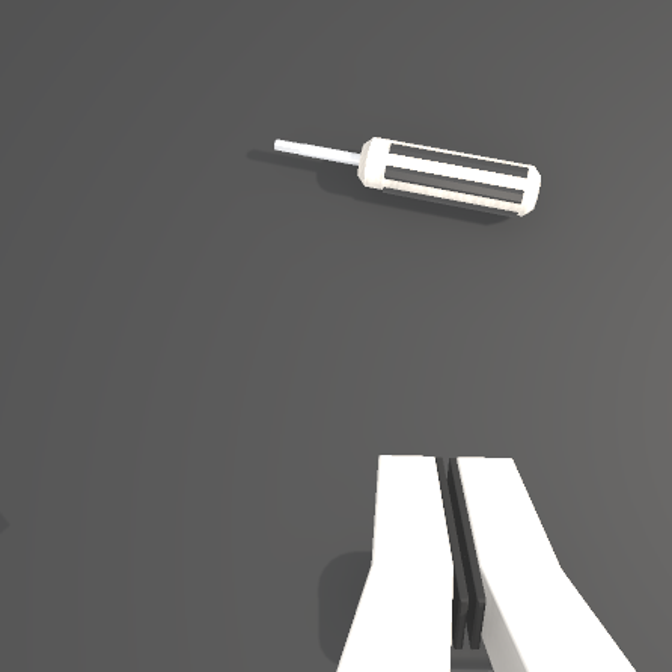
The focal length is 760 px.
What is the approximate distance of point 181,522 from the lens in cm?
26.8

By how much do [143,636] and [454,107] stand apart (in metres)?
0.22

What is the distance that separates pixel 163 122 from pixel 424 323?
0.13 meters

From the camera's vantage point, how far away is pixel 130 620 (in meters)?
0.26

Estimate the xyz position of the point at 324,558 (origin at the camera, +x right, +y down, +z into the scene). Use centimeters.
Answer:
(-0.4, 7.5, 26.2)

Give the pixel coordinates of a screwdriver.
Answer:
(437, 174)

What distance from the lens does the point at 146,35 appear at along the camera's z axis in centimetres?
30.0

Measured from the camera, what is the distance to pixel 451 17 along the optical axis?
0.953 feet

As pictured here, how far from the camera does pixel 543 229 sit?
0.27 metres

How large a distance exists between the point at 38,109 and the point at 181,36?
64 mm

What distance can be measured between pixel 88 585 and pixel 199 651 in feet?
0.15

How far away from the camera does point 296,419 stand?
0.887ft

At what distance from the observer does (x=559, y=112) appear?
0.28m

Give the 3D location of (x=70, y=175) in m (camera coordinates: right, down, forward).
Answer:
(-0.104, -0.063, 0.293)

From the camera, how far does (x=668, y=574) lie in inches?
9.92
